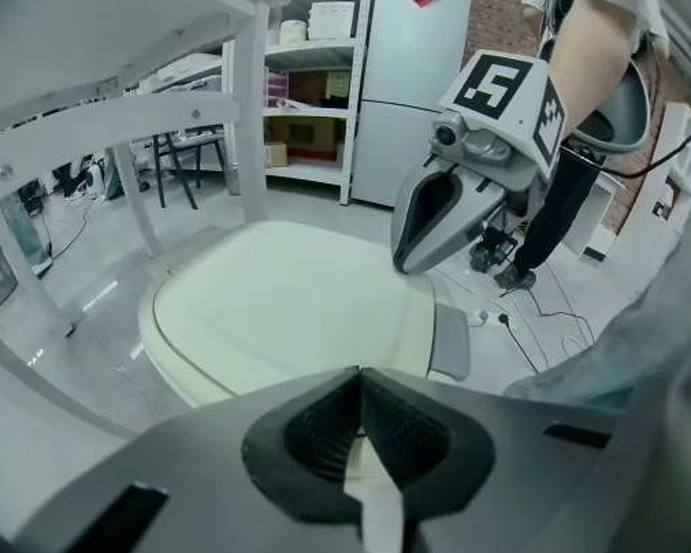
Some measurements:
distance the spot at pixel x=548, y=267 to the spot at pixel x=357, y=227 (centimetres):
133.3
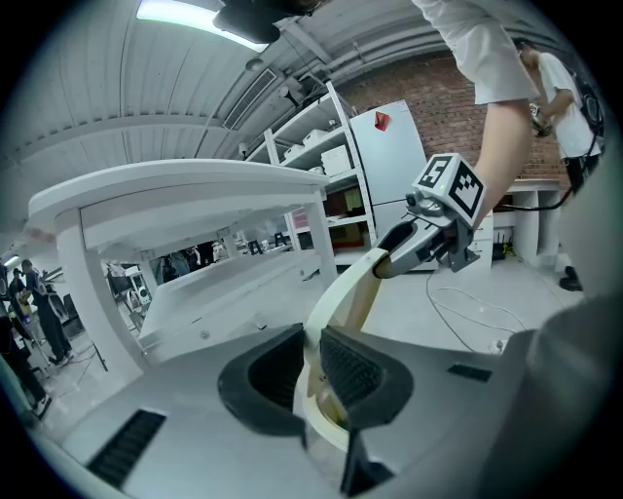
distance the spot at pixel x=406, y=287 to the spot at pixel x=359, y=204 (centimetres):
95.4
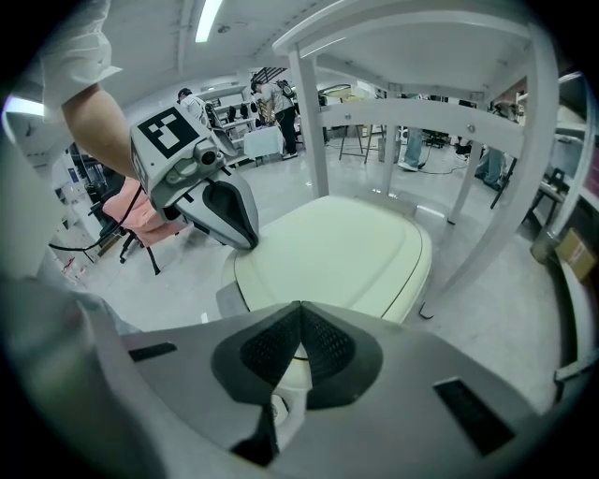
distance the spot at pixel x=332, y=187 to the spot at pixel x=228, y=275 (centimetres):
130.4
